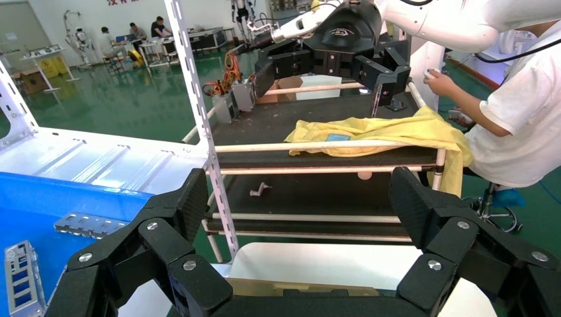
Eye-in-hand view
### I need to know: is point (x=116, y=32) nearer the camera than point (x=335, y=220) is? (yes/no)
no

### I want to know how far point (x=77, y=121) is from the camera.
around 3.86 meters

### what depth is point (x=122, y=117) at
around 3.97 meters

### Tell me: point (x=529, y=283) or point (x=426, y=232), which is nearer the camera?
point (x=529, y=283)

